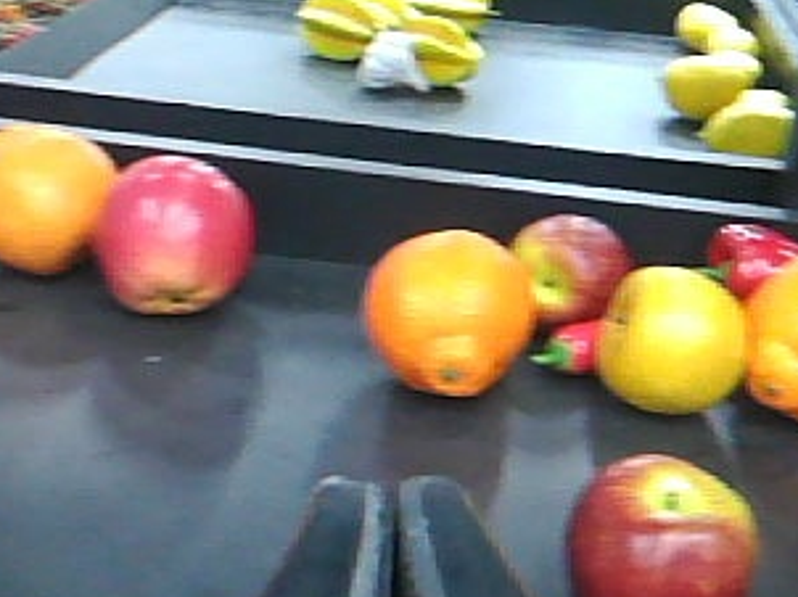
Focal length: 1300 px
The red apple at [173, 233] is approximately 0.09 meters in width.
